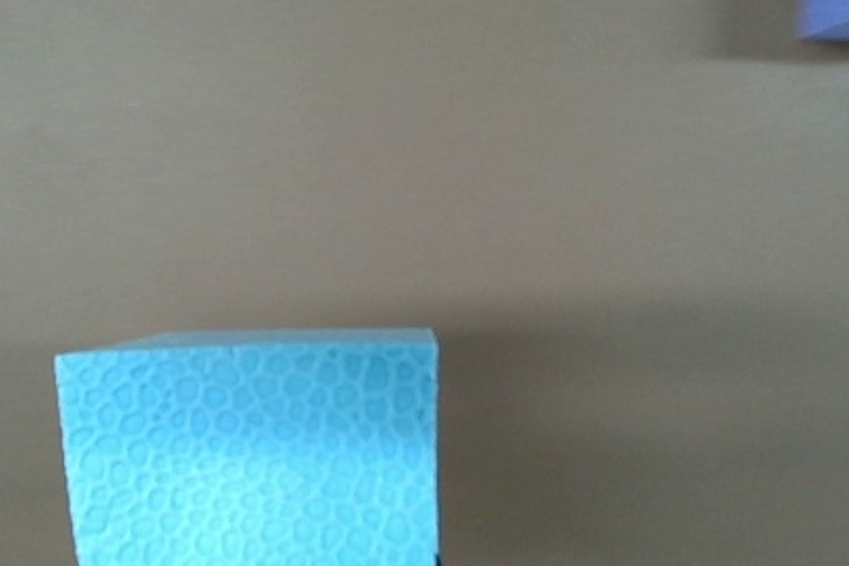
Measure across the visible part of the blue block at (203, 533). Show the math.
True size: about 5.7 cm
Edge pixels: (73, 535), (435, 531)
Size in pixels = sqrt((435 - 73)^2 + (535 - 531)^2) = 362 px
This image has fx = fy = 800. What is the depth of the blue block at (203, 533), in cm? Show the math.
Depth = focal length * true size / size in pixels = 800 * 5.7 / 362 = 12.6 cm
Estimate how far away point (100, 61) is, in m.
0.309
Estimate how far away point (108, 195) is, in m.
0.315
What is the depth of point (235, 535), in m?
0.124
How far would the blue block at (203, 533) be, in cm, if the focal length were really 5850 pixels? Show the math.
Depth = focal length * true size / size in pixels = 5850 * 5.7 / 362 = 92.1 cm
